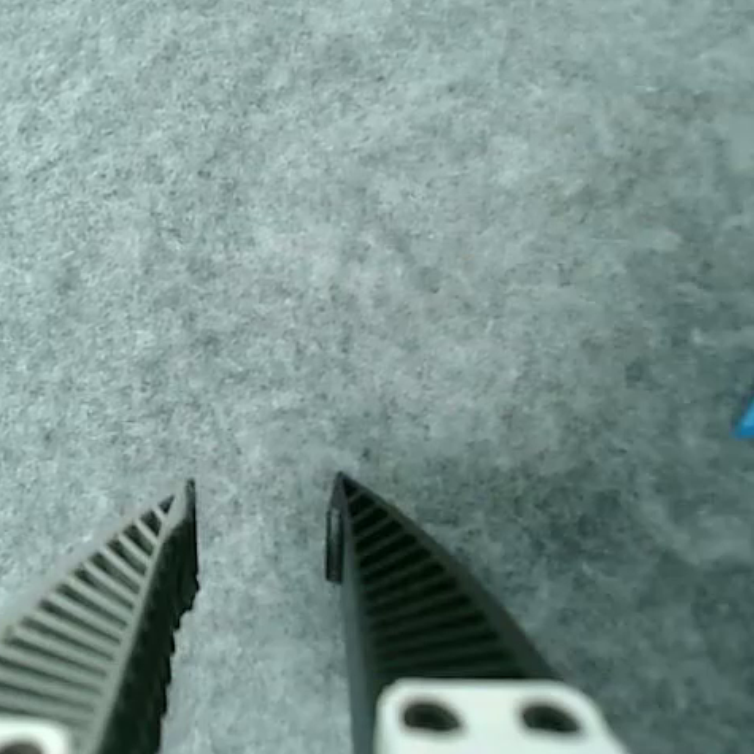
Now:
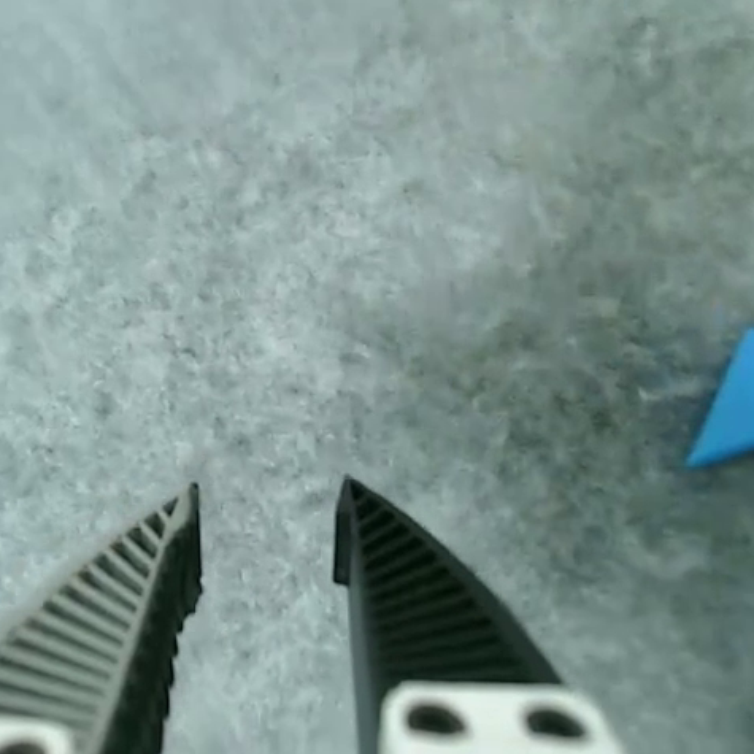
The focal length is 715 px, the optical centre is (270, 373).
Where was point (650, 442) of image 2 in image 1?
[694, 402]
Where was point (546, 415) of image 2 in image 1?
[571, 359]
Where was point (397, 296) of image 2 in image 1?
[422, 204]
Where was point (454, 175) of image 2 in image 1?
[510, 81]
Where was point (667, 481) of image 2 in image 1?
[709, 450]
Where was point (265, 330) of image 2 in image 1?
[267, 226]
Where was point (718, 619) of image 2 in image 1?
[749, 628]
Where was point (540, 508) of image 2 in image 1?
[547, 464]
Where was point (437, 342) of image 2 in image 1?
[458, 259]
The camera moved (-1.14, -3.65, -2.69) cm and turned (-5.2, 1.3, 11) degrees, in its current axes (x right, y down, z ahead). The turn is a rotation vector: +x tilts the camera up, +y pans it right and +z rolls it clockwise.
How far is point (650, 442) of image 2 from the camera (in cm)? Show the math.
Match in image 1: (694, 402)
Lens distortion: small
Without the rotation = (694, 402) rotated by (5.2, -1.3, -11) degrees = (666, 258)
Parallax in y = 258 - 442 = -184 px
Pixels from centre = 258 - 373 = -115 px
Depth = (focal length × move down - pixels from centre × move ahead) / parallax = (715 × (-3.65) - (-115) × (-2.69)) / (-184) = (-2609.75 - 309.35) / (-184) = -2919.1 / (-184) = 15.9 cm
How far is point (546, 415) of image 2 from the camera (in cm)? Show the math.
Match in image 1: (571, 359)
Lens distortion: small
Without the rotation = (571, 359) rotated by (5.2, -1.3, -11) degrees = (541, 239)
Parallax in y = 239 - 415 = -176 px
Pixels from centre = 239 - 373 = -134 px
Depth = (focal length × move down - pixels from centre × move ahead) / parallax = (715 × (-3.65) - (-134) × (-2.69)) / (-176) = (-2609.75 - 360.46) / (-176) = -2970.21 / (-176) = 16.9 cm
